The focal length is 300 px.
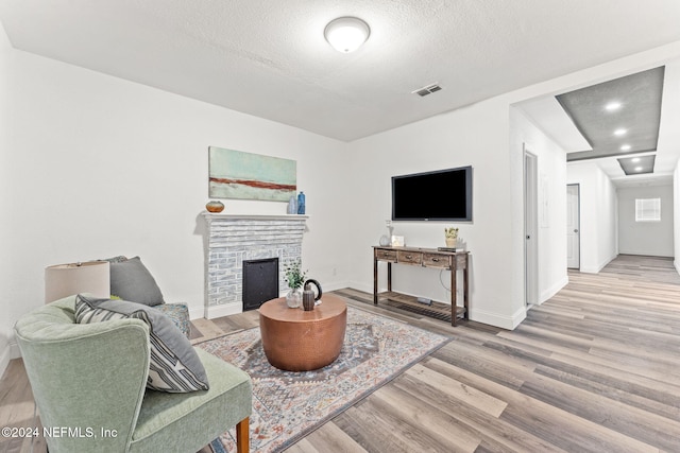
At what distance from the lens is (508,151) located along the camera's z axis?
10.8 ft

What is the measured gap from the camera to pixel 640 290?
4.99 meters

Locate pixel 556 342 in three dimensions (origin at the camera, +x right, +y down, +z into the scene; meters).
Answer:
(2.11, 1.13, 2.90)

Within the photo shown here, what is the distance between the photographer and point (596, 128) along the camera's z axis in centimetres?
440

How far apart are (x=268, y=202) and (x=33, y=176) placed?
2322 mm

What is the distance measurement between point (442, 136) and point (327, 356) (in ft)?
10.1

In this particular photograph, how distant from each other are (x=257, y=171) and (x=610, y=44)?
3.77 m

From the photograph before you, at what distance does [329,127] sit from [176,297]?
3121mm

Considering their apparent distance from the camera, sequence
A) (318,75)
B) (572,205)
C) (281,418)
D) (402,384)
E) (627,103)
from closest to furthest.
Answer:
1. (281,418)
2. (402,384)
3. (318,75)
4. (627,103)
5. (572,205)

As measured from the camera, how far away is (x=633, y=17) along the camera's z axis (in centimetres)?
207

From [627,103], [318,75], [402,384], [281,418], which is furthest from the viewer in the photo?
[627,103]

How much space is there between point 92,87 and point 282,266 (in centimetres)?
285

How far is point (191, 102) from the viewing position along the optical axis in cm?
352

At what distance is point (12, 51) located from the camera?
252cm

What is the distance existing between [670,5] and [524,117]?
1.74m

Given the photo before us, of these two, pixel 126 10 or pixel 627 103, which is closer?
pixel 126 10

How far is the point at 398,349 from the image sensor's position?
2.70m

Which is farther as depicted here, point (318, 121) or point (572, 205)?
point (572, 205)

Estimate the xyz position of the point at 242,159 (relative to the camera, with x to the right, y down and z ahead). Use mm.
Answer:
(-1288, -887, 3939)

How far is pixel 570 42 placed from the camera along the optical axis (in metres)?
2.36

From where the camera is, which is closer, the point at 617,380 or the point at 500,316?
the point at 617,380

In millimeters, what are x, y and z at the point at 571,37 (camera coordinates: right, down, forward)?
(1784, -1460, 2295)

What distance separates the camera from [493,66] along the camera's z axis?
8.94ft
